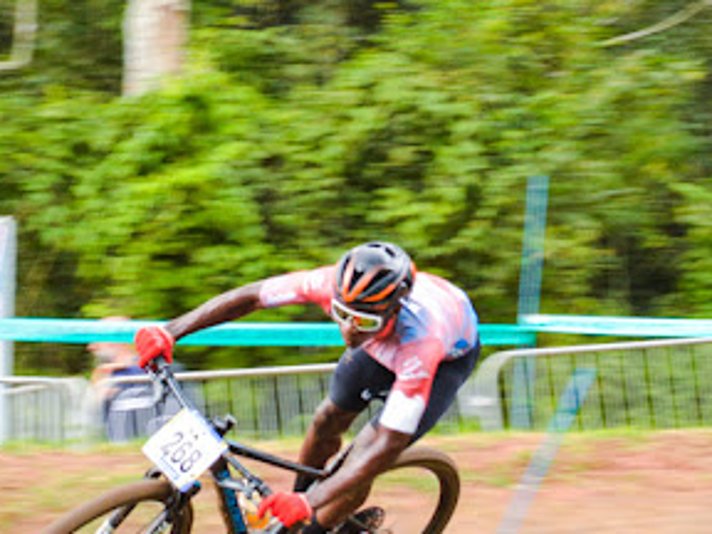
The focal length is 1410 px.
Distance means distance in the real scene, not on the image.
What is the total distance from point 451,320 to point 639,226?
6.82 meters

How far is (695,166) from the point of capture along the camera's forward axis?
1395cm

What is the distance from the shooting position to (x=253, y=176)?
11764mm

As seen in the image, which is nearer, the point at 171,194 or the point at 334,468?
the point at 334,468

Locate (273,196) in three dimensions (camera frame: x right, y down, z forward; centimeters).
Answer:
(-71, -60, 1202)

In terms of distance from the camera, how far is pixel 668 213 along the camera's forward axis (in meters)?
13.2

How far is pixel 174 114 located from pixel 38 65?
13.0ft

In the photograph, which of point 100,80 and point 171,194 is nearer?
point 171,194

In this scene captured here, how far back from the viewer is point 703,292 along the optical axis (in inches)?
500

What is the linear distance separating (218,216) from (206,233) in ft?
0.94

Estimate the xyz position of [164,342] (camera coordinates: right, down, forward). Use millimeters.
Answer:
(-779, 306, 5686)

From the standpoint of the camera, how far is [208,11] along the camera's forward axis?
14821mm

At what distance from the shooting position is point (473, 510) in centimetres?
842

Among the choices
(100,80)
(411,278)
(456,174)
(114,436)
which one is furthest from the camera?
(100,80)

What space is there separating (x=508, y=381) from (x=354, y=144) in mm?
2522

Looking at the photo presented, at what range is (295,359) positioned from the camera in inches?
454

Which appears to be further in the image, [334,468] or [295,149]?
[295,149]

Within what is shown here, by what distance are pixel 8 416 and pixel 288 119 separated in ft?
12.2

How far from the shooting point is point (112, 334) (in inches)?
394

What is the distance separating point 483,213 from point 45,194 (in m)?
3.73

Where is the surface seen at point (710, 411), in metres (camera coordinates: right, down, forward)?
(2.69, 1.10, 10.90)

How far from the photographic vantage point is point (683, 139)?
43.6 ft

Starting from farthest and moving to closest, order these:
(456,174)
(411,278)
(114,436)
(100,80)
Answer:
(100,80)
(456,174)
(114,436)
(411,278)
